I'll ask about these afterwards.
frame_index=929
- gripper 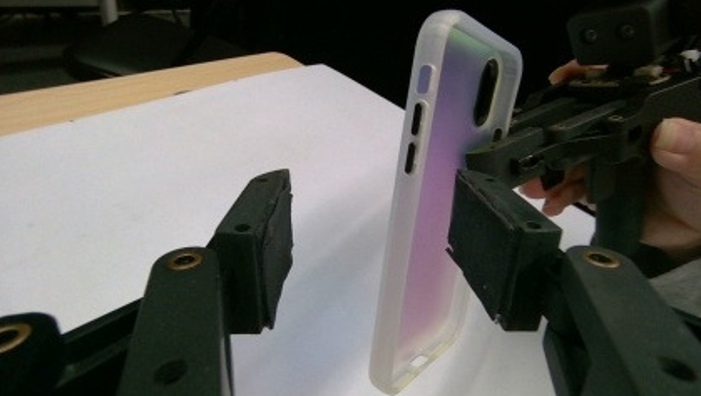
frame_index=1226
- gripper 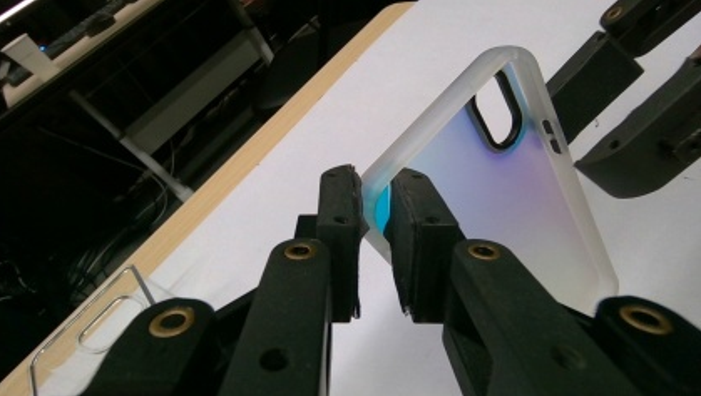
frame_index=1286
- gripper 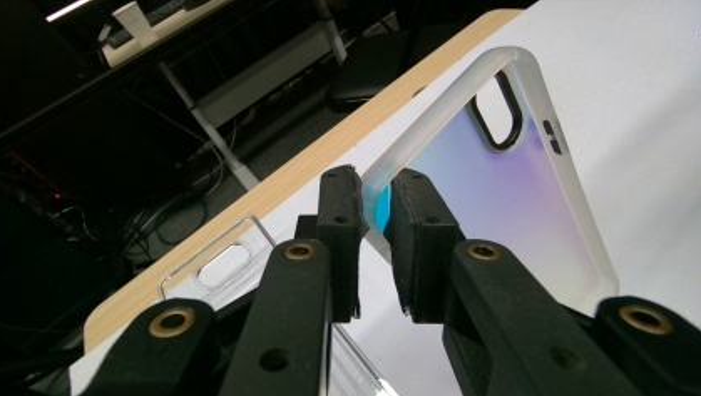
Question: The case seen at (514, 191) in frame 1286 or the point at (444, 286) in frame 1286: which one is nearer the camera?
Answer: the point at (444, 286) in frame 1286

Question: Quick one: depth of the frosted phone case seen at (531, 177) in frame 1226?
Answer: approximately 5.0in

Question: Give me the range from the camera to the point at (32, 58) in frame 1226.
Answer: approximately 38.1in

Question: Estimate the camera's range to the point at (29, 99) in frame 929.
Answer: approximately 14.8in

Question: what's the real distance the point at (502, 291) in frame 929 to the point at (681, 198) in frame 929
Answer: approximately 7.8in

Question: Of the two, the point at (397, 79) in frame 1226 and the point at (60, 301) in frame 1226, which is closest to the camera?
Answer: the point at (397, 79) in frame 1226

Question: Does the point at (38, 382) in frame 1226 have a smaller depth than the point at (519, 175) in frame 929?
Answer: nope

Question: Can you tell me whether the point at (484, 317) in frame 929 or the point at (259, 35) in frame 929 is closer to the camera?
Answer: the point at (484, 317) in frame 929

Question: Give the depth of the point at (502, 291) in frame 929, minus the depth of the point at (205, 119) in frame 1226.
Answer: -76.5in

